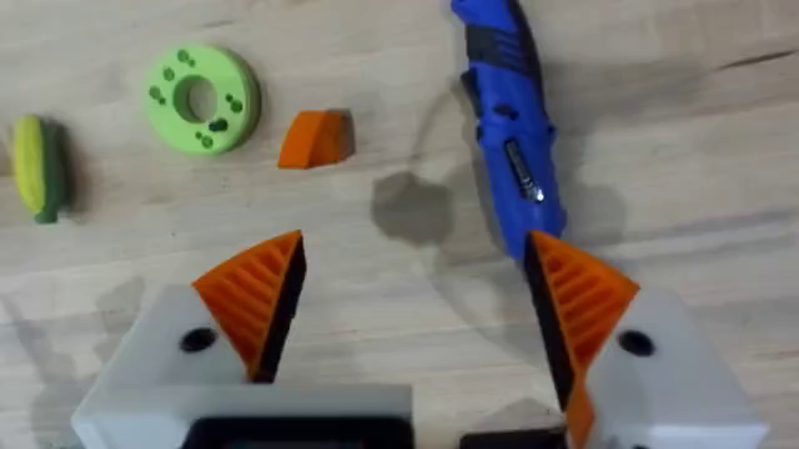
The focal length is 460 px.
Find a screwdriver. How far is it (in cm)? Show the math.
Location: (511, 125)
Edge pixels: (477, 133), (547, 116)
Size in the image = √((547 - 477)² + (133 - 116)²) = 72 px
Physical size ≈ 4.8 cm
Depth = focal length × physical size / size in the image = 460 × 4.8 / 72 = 30.7 cm
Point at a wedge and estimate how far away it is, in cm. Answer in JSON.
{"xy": [316, 139], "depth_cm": 30.2}
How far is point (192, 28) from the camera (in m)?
0.372
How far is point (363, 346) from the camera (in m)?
0.399
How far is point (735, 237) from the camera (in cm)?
34.4
